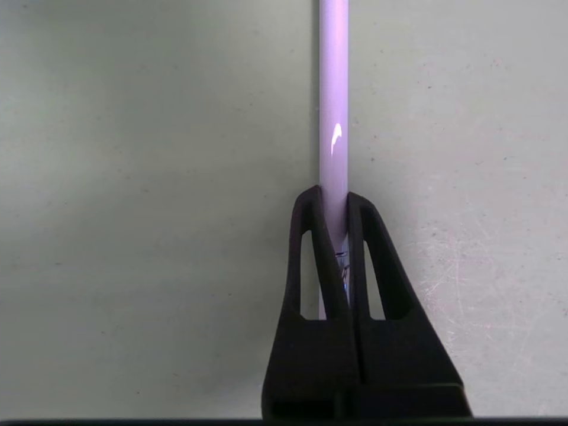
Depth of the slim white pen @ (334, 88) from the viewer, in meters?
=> The estimated depth of the slim white pen @ (334, 88) from the camera is 0.132 meters.
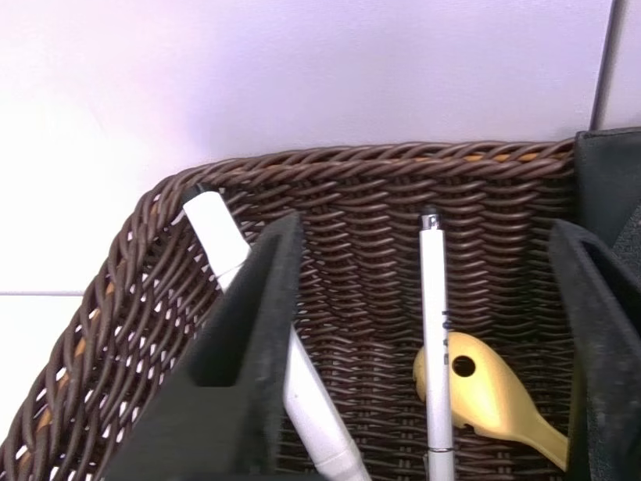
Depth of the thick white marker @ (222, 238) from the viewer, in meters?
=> The estimated depth of the thick white marker @ (222, 238) from the camera is 0.198 meters.
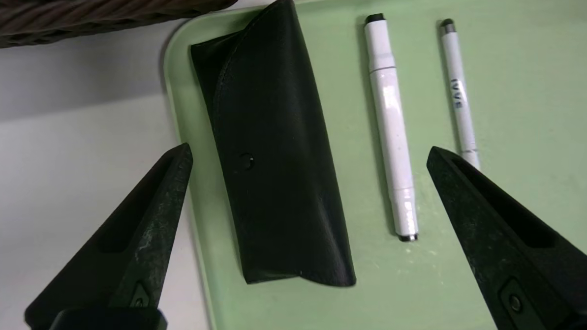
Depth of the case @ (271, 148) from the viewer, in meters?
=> The estimated depth of the case @ (271, 148) from the camera is 0.180 meters.
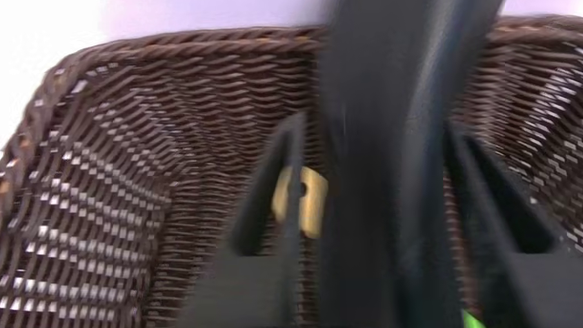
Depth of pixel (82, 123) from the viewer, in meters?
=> The estimated depth of pixel (82, 123) from the camera is 0.230 meters.
